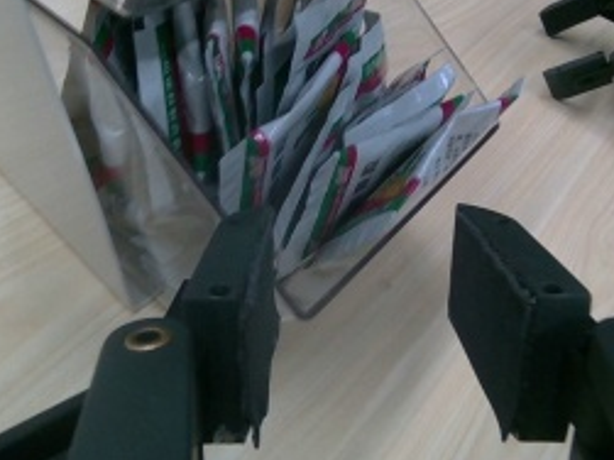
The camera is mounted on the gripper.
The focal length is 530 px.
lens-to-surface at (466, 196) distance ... 11.6 inches.
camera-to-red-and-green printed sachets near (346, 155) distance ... 6.4 inches.
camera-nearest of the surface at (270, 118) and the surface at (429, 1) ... The surface at (270, 118).
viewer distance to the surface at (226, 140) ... 6.6 inches.
